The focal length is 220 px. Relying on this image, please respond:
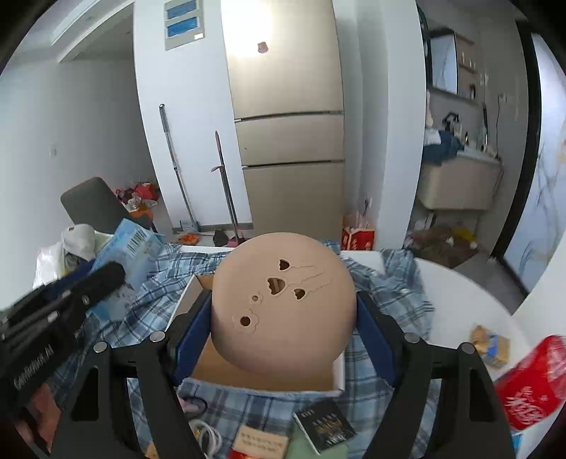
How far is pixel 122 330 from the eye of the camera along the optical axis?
28.1cm

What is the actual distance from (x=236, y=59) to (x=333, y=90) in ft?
1.556

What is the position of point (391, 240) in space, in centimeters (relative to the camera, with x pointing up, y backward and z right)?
(-3.3, -137.1, 75.9)

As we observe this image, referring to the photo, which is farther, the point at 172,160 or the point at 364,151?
the point at 172,160

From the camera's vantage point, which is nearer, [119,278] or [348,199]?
[119,278]

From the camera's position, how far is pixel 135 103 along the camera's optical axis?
2.316m

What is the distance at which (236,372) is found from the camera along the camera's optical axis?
24.9 cm

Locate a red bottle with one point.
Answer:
(527,385)

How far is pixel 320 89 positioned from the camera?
81.0 cm

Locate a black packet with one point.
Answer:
(324, 425)

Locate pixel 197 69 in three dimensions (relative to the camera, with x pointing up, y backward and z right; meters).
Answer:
(1.180, -1.112, -0.594)

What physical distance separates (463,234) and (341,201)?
145.8cm

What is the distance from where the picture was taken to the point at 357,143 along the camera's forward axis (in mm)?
1424

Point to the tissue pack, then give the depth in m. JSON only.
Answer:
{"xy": [133, 247], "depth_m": 0.132}

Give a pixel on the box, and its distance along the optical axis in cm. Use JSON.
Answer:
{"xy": [219, 367], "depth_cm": 25.3}

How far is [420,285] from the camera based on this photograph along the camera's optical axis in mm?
332

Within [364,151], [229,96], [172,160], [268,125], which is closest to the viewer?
[268,125]

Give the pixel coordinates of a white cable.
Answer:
(213, 435)

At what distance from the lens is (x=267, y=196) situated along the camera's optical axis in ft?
3.765

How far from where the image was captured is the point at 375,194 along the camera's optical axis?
1.304m

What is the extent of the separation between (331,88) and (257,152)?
1.564 feet

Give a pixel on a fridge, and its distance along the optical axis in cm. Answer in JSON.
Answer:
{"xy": [287, 117], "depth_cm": 90.1}

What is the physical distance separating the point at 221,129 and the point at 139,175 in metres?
2.227
